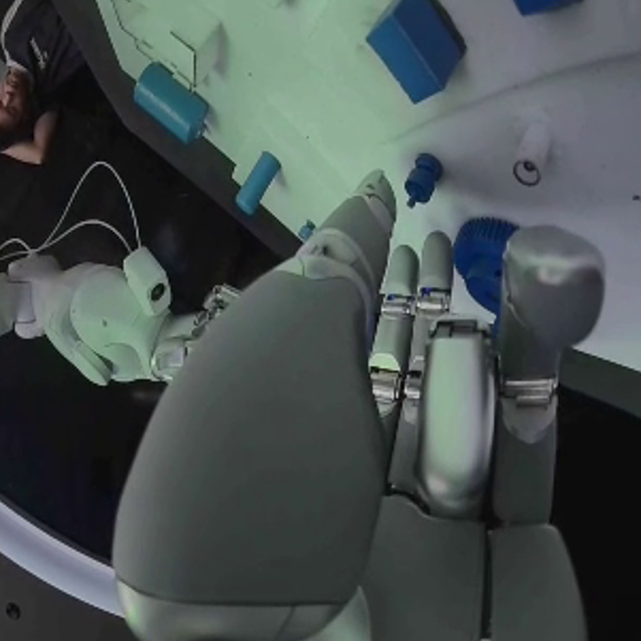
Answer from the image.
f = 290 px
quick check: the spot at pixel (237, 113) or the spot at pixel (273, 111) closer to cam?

It looks like the spot at pixel (273, 111) is nearer.

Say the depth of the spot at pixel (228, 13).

Estimated at 11.4 cm.

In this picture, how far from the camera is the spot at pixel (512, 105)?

Estimated at 7.5 cm.

